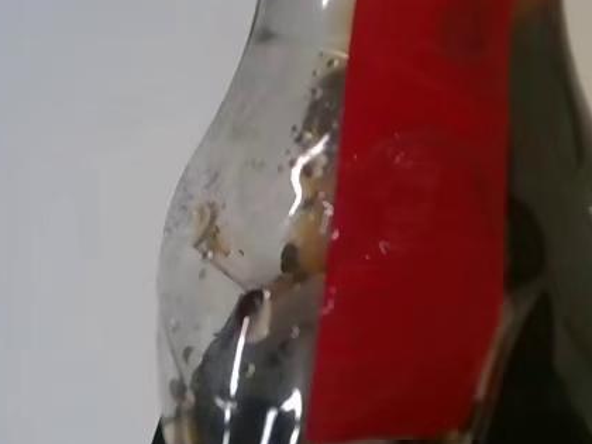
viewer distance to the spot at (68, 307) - 37 cm
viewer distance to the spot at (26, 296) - 38 cm
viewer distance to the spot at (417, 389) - 8 cm
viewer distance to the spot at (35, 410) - 37 cm
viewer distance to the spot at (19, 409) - 38 cm
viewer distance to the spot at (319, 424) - 6 cm
